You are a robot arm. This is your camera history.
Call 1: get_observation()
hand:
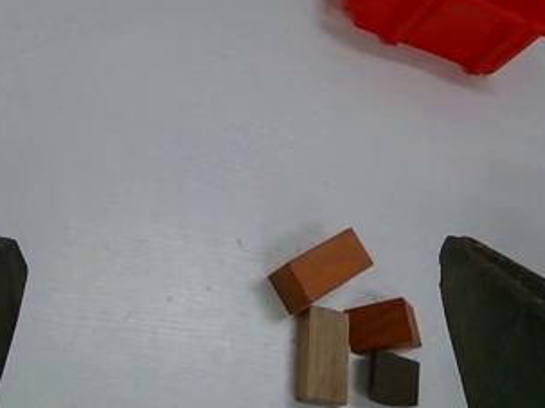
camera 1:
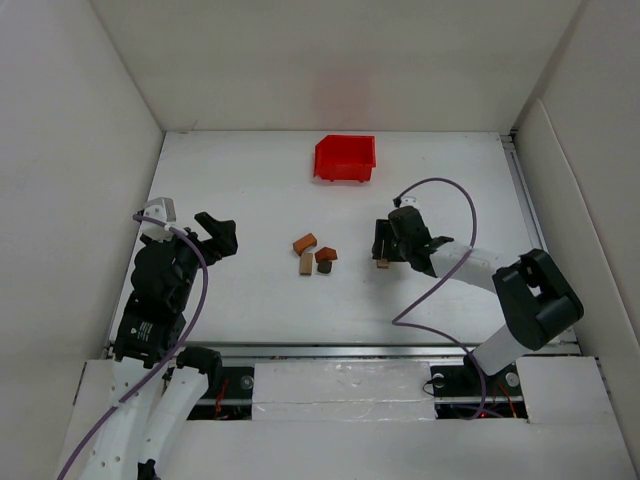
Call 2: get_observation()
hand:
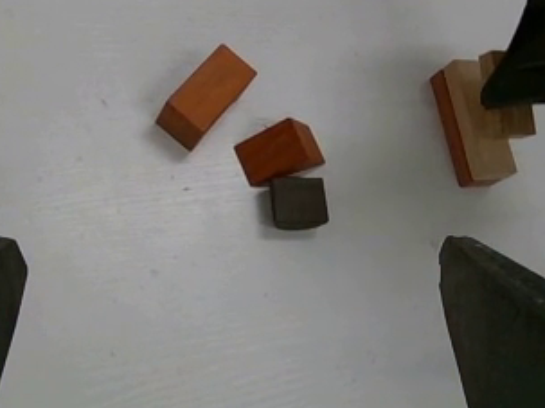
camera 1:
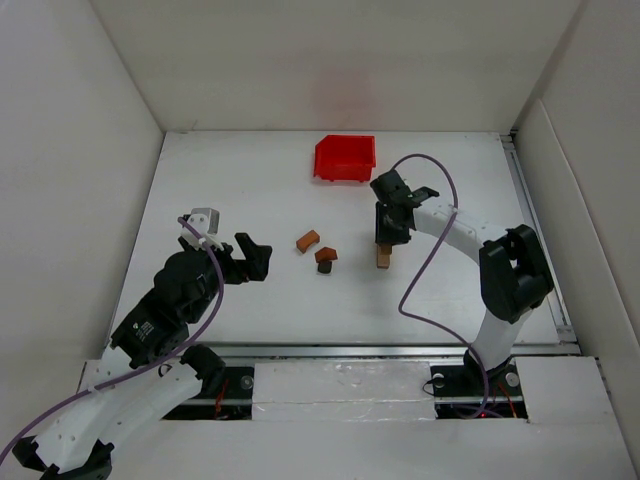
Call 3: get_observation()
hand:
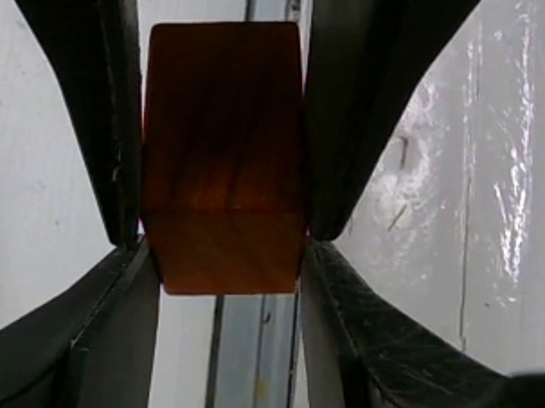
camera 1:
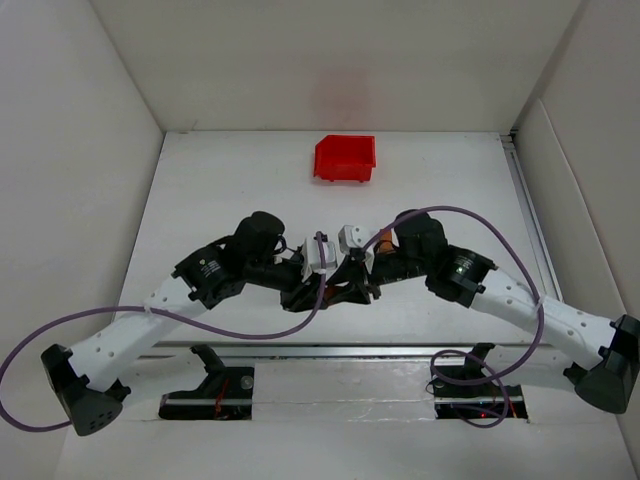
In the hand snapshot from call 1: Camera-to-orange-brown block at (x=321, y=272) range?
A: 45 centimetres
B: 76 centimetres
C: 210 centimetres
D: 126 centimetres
A: 45 centimetres
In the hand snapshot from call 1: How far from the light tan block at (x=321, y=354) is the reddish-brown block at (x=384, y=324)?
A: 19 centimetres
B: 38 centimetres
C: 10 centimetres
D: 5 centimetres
D: 5 centimetres
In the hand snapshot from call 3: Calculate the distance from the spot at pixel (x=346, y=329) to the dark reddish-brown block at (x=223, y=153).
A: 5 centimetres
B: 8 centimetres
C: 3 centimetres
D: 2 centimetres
A: 5 centimetres
